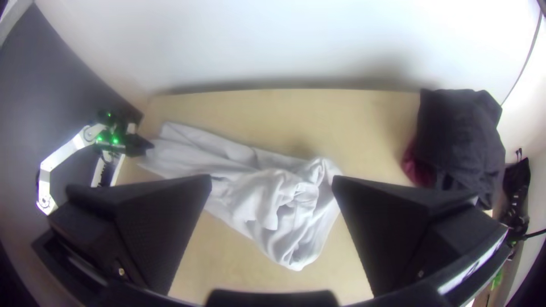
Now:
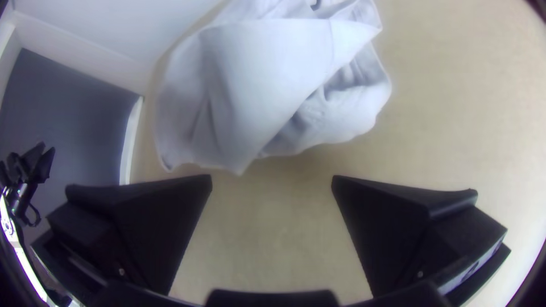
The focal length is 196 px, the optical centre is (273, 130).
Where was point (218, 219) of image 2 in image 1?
[200, 253]
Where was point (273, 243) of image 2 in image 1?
[229, 269]
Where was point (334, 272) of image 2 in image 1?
[253, 285]
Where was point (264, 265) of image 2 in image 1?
[223, 278]
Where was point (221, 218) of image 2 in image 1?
[203, 253]
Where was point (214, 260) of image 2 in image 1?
[194, 272]
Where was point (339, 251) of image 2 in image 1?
[256, 278]
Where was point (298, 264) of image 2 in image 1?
[239, 280]
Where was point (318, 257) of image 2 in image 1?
[248, 278]
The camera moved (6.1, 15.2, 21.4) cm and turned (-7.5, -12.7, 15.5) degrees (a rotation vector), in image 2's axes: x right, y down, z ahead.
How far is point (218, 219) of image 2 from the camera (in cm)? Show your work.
In image 1: (200, 253)
Lens distortion: too large to triangulate
Estimated depth ≈ 21.4 cm
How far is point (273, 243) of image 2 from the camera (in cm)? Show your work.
In image 1: (229, 269)
Lens distortion: too large to triangulate
Estimated depth ≈ 16.1 cm
